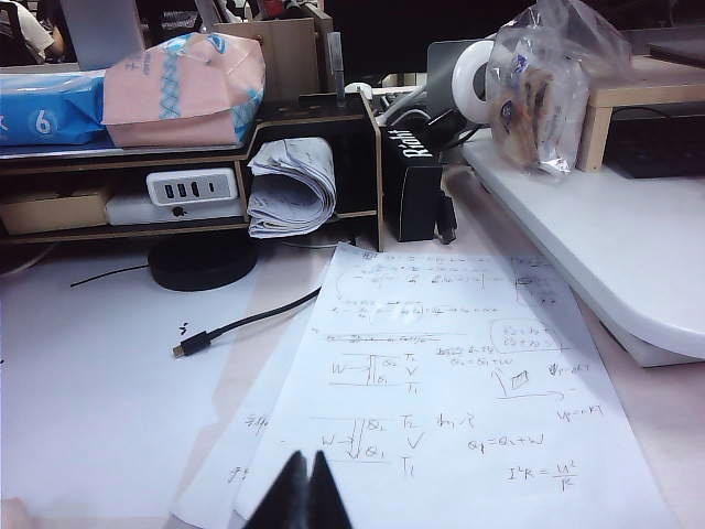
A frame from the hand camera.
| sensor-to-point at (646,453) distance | 280 millimeters |
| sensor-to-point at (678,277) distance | 344 millimeters |
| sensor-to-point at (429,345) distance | 371 millimeters |
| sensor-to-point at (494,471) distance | 273 millimeters |
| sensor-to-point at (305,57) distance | 622 millimeters |
